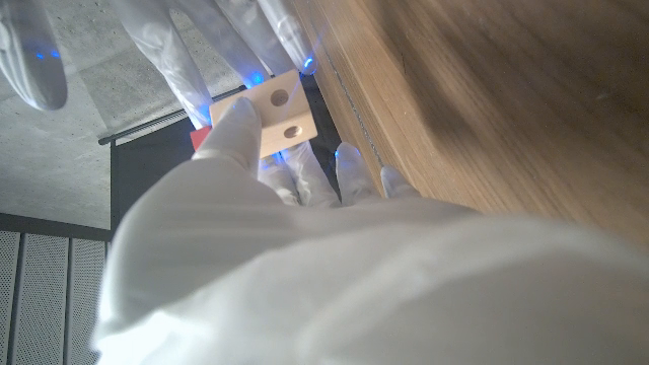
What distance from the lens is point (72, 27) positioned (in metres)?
0.59

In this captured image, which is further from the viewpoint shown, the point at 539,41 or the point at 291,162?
the point at 291,162

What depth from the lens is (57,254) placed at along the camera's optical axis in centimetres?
123.2

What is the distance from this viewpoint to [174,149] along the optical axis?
84.9 cm

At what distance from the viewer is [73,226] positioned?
4.320ft

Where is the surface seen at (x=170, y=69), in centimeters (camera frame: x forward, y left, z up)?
(14.2, 9.4, 6.9)

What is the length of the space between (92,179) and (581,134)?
5.028ft

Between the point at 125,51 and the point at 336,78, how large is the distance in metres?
0.66

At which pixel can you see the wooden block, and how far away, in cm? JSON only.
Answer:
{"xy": [276, 115], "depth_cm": 13.5}

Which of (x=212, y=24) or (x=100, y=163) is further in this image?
(x=100, y=163)

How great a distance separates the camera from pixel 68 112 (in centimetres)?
76.6

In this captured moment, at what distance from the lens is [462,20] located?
0.457ft

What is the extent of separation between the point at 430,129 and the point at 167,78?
214 mm

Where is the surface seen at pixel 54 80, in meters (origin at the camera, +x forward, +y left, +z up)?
(0.119, 0.140, 0.052)

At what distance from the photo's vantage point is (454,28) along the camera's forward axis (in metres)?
0.15

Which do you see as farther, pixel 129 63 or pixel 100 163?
pixel 100 163

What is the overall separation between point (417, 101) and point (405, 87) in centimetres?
2.4

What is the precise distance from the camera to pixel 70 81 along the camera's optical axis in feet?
2.27
